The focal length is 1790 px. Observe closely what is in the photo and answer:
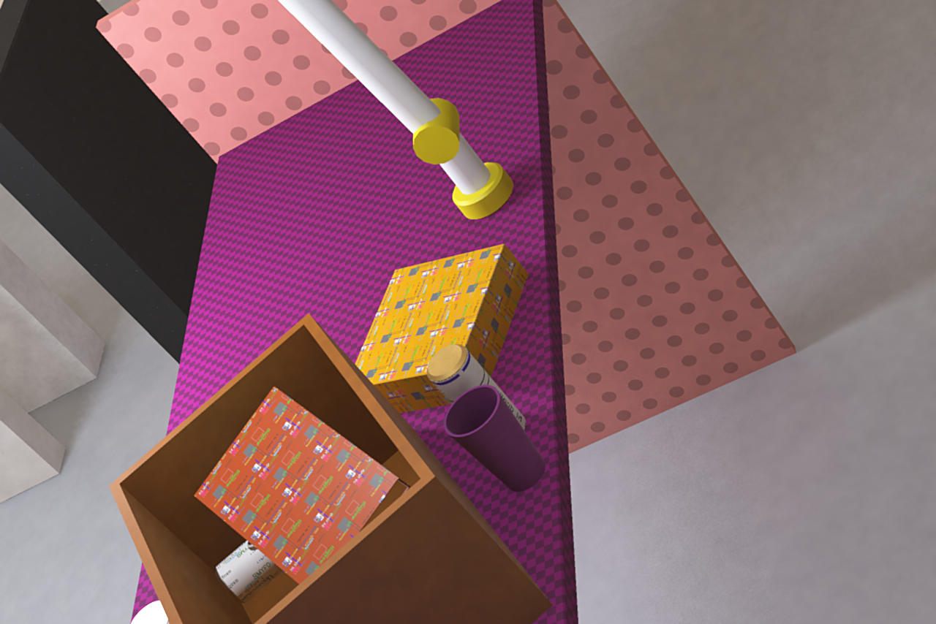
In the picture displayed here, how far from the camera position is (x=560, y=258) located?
313.9 centimetres

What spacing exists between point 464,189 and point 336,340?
0.27 meters

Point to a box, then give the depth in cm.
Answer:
(439, 319), 219.0 cm

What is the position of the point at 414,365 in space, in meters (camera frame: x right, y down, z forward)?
(-0.065, 0.065, 2.153)

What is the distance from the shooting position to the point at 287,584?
209.7 cm

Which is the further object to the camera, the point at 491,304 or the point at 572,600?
the point at 491,304

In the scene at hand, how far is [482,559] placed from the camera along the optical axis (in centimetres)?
177.2

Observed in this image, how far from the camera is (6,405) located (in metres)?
4.42

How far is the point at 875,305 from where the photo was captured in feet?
10.65

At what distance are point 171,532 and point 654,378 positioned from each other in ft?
4.69

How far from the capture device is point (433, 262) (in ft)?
7.50

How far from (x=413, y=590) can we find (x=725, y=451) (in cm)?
154.3

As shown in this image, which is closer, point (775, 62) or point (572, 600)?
point (572, 600)

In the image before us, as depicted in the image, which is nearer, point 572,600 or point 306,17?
point 572,600

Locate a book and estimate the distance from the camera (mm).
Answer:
(297,486), 1856 mm

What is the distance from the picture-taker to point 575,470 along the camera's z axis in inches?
133.98

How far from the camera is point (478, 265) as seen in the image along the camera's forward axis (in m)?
2.22

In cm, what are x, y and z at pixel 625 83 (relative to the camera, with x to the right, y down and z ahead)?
(37.3, -54.1, 424.4)

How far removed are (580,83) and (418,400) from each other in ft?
2.98
